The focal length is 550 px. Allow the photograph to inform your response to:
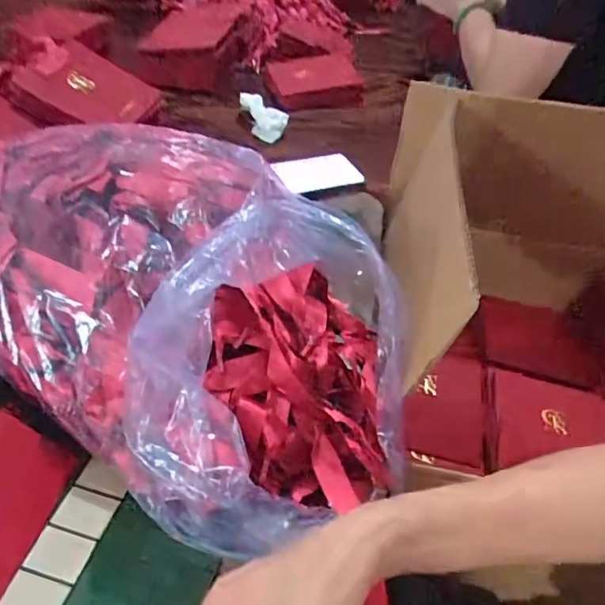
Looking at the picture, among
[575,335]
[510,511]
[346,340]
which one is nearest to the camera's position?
[510,511]

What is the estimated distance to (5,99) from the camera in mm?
707

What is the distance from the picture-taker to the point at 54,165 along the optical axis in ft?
1.590

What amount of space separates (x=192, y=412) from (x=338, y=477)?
0.392ft

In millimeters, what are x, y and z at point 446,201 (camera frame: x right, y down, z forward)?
(177, -125, 679)

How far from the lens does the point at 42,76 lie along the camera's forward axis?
2.418 feet

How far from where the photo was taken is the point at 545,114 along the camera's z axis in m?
0.582

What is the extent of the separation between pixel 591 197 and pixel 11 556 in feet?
2.244

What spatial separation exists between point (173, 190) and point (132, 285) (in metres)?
0.089

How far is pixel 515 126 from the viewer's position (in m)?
0.593

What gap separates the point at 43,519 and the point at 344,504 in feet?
0.693

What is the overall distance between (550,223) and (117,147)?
1.701 feet

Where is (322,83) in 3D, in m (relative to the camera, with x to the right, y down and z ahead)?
(0.037, -0.398, 1.000)

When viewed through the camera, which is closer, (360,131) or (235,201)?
(235,201)

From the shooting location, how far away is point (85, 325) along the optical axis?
0.395 metres

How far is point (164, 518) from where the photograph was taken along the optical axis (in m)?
0.349

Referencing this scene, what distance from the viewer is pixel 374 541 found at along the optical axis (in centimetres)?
29.0

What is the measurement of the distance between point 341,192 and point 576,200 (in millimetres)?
284

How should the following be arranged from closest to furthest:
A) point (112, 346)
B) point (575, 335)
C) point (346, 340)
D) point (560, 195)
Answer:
point (112, 346) < point (346, 340) < point (560, 195) < point (575, 335)

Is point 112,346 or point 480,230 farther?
point 480,230

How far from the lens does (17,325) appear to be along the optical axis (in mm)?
410

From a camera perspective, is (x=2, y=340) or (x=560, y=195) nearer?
(x=2, y=340)

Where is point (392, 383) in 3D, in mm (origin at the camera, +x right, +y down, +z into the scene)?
(70, 63, 429)
